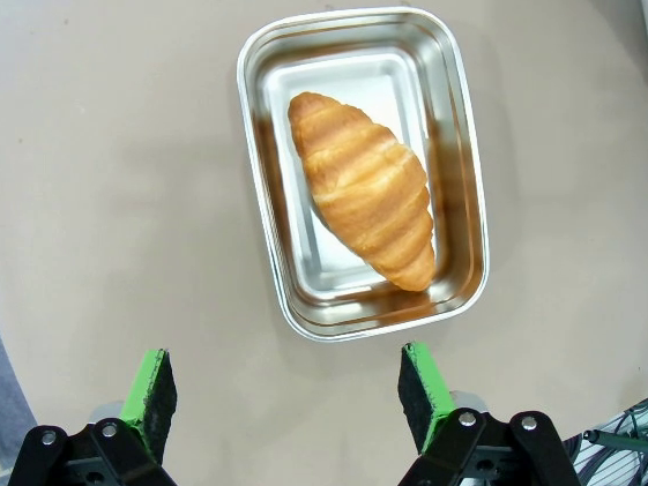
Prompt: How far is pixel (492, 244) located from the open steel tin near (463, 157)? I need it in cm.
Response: 8.2

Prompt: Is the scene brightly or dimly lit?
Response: Brightly lit.

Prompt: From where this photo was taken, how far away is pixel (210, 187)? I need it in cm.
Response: 27.8

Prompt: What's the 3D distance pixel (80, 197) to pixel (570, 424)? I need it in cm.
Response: 48.9

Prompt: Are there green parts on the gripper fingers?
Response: Yes, both gripper fingers have bright green parts.

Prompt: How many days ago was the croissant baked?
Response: Can't tell from the photo.

